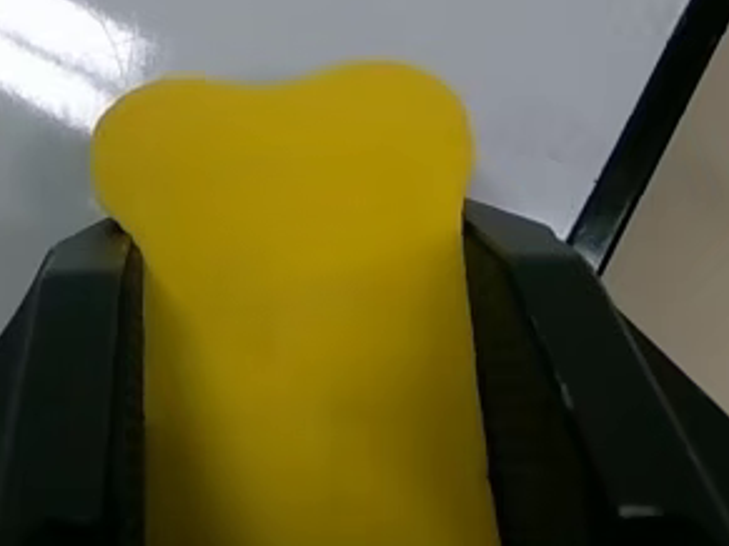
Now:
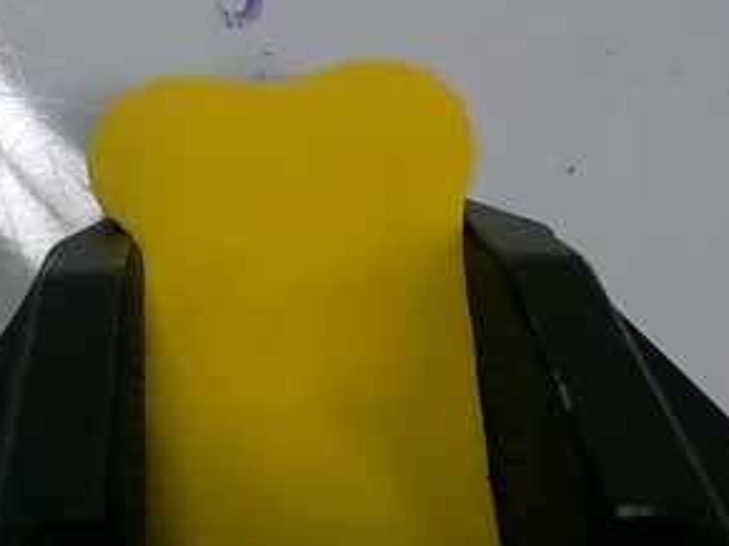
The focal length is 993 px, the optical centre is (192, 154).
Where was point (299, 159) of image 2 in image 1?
moved
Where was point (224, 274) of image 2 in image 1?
moved
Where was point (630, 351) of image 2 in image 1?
on the gripper
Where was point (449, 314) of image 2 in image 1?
moved
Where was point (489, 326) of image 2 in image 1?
on the gripper
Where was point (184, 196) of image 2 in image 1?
moved
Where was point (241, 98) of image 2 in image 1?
moved
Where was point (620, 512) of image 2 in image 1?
on the gripper
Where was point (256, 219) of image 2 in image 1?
moved
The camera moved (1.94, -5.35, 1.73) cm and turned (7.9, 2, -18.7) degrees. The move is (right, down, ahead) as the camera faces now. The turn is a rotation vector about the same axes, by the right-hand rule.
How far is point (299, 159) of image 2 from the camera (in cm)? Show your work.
Match in image 1: it moved, so can't triangulate
Estimated depth ≈ 9.4 cm
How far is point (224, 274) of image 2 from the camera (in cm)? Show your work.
Match in image 1: it moved, so can't triangulate
Estimated depth ≈ 9.0 cm
